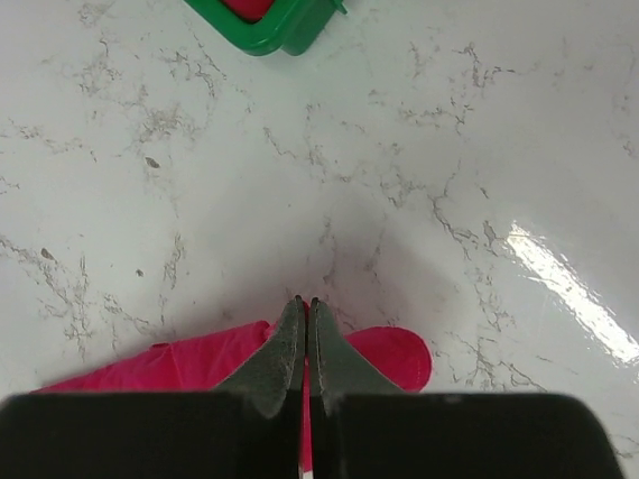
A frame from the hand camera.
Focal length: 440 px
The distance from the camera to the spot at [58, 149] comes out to 337 mm.
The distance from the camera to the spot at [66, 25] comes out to 327 mm.
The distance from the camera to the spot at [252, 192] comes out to 283 mm.
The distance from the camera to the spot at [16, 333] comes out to 365 mm.
